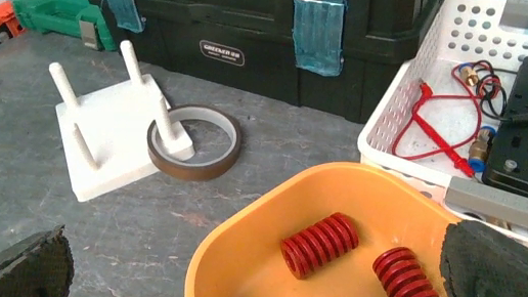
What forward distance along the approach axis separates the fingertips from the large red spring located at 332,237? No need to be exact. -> 14 cm
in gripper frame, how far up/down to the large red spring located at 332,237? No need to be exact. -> down 14 cm
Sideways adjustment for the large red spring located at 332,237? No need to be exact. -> right 6 cm
